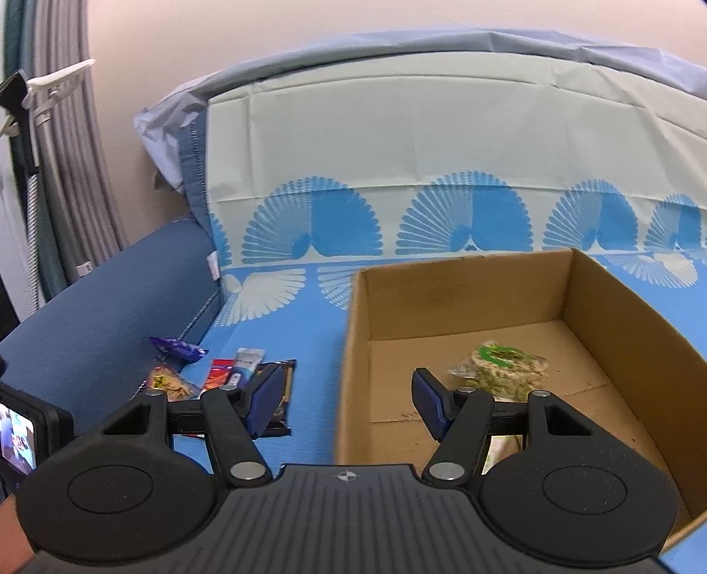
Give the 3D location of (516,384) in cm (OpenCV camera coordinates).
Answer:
(14.3, 8.5, 26.2)

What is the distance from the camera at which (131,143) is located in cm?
76.3

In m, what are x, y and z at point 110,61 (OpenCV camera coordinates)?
(-0.737, -0.701, 0.644)

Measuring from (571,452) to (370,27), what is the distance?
0.84m

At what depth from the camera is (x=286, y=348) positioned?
0.47 m

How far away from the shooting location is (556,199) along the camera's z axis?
22.35 inches

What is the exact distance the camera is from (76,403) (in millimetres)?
250

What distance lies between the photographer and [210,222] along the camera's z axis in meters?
0.61

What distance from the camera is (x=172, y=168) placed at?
2.069 ft

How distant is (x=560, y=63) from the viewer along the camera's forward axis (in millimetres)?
492

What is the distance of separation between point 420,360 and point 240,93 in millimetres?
606

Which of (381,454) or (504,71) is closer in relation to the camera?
(381,454)

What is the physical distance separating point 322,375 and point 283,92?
0.52m

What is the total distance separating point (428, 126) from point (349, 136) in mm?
147

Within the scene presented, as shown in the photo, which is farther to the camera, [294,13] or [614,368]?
[294,13]

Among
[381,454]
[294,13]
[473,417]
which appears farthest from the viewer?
[294,13]

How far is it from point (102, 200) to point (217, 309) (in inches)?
24.48

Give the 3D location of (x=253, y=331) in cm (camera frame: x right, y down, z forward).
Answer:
(-16.1, 7.1, 52.4)

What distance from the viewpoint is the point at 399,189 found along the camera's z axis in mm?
594

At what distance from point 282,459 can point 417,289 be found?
0.777 ft

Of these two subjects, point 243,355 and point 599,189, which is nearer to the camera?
point 243,355

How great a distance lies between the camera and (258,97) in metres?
0.57

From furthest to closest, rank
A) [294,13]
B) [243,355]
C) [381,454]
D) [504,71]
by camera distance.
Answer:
[294,13] → [504,71] → [243,355] → [381,454]
